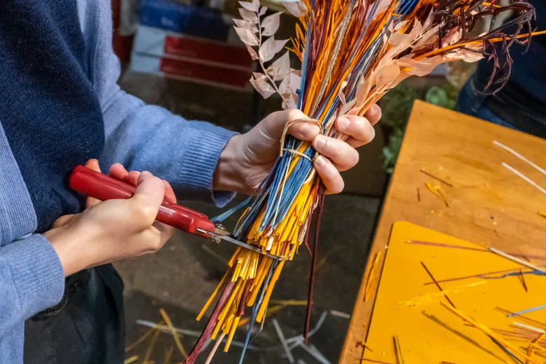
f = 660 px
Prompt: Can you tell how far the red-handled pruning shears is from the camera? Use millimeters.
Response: 605

